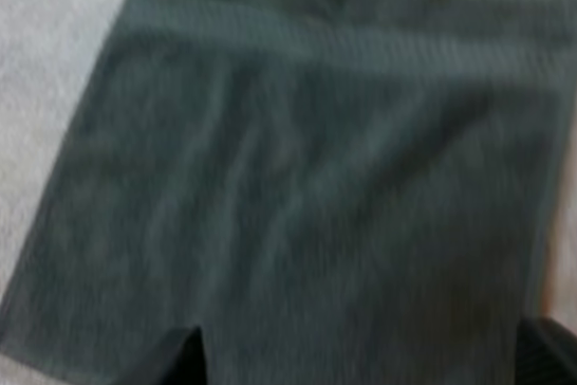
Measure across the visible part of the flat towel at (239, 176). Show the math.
Physical size ≈ 28.2 cm
Edges: (63, 142), (543, 237)
Apparent size = √((543 − 63)² + (237 − 142)²) = 489 px
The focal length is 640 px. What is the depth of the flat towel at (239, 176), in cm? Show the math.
Distance from the camera = focal length × physical size / apparent size = 640 × 28.2 / 489 = 36.9 cm
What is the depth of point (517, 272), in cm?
32.1
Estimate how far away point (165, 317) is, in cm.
35.6
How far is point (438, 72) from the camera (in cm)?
35.8
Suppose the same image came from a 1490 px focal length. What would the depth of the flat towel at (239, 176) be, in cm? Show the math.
Distance from the camera = focal length × physical size / apparent size = 1490 × 28.2 / 489 = 85.9 cm
